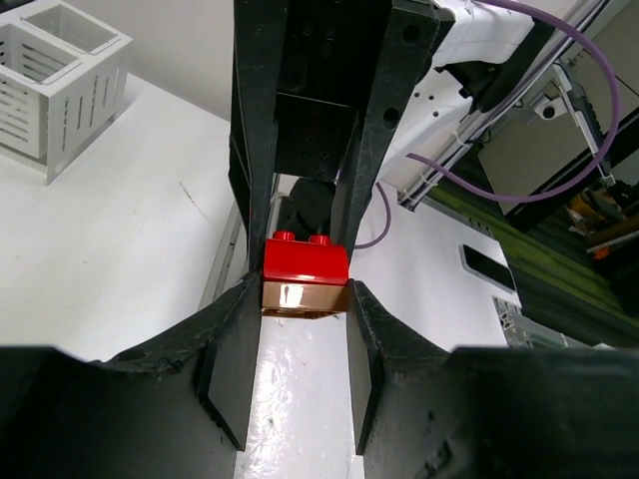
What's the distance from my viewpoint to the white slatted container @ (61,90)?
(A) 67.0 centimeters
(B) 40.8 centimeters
(B) 40.8 centimeters
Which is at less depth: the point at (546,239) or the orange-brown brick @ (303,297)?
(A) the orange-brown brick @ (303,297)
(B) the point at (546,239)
(A) the orange-brown brick @ (303,297)
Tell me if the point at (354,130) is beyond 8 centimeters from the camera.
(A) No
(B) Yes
(B) Yes
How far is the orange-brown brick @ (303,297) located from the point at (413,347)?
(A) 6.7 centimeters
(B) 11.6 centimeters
(A) 6.7 centimeters
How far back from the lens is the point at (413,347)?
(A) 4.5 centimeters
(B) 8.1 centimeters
(B) 8.1 centimeters
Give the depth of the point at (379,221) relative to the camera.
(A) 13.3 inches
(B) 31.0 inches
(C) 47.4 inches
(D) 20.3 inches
(B) 31.0 inches
